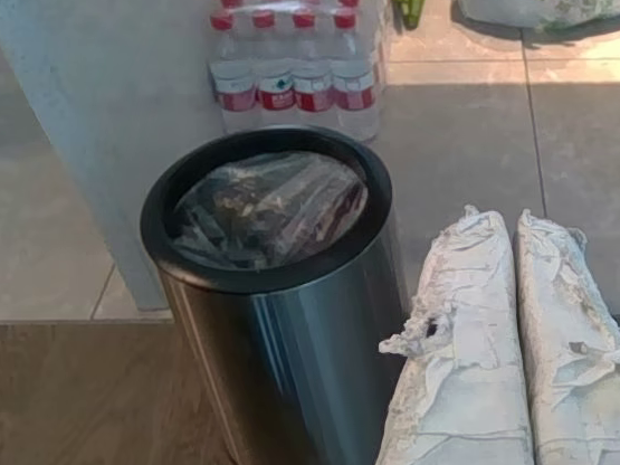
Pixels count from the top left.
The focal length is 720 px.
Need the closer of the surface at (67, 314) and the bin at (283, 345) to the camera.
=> bin at (283, 345)
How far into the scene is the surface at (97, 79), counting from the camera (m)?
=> 0.842
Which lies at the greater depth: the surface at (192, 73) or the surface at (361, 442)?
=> surface at (192, 73)
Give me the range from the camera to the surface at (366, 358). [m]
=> 0.638
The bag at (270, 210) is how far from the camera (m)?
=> 0.665
